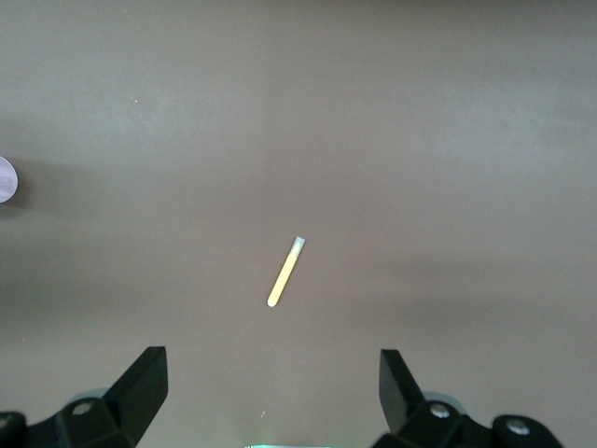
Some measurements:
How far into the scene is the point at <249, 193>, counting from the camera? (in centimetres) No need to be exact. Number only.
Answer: 62
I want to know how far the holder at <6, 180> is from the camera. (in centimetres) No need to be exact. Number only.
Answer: 57
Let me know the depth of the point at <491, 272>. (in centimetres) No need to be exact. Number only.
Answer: 65
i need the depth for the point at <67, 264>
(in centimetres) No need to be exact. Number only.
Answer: 63
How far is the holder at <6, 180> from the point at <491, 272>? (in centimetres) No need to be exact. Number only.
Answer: 83
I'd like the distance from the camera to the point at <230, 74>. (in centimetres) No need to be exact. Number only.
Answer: 59
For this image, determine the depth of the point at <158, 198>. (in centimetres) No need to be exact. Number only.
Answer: 61
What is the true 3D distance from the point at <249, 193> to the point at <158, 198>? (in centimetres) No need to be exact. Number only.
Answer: 16
